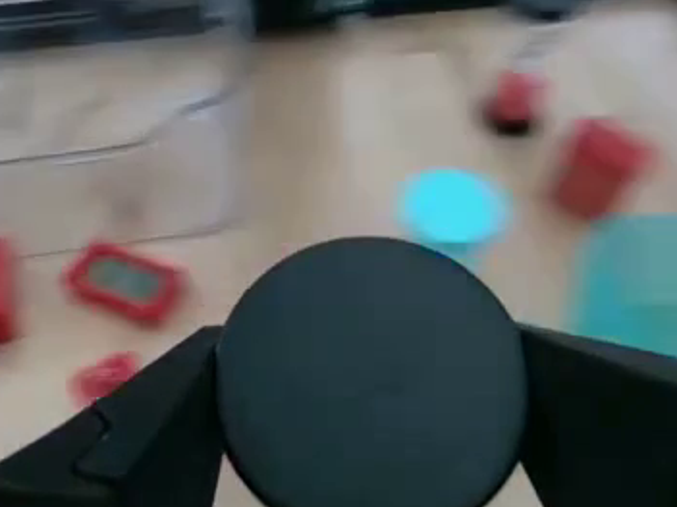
**Question:** Is point column 506, row 263 nearer than 90 centimeters to the camera or not? Yes or no?
**Answer:** yes

**Question:** Which of the two, point column 294, row 326 or point column 157, row 81, is further from the camera?
**Answer:** point column 157, row 81

**Question:** From the camera, how far is the black round cap at column 369, row 357?
**Answer:** 8.8 centimeters

**Question:** Need depth of point column 334, row 434 from the camera.
**Answer:** 8.3 centimeters

